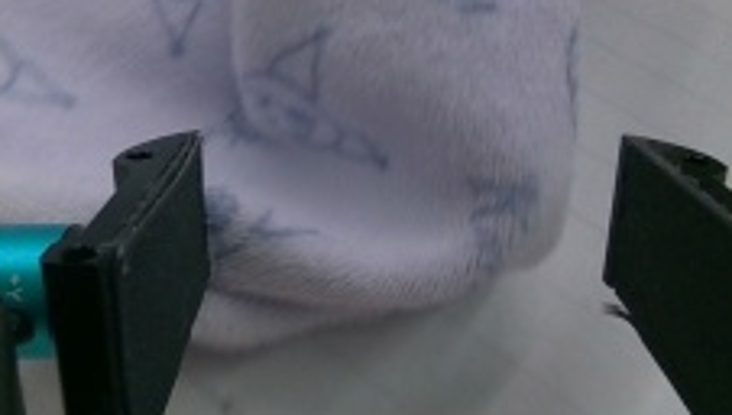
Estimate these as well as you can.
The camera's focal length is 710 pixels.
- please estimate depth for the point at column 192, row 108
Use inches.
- 4.5 in
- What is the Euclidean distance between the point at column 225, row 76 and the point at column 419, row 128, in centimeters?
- 3.7 cm
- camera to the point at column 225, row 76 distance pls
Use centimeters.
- 11.4 cm
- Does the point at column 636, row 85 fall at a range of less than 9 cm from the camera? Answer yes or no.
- No
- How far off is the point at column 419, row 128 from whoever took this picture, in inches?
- 3.8 in
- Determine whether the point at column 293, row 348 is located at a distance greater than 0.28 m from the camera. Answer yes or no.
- No
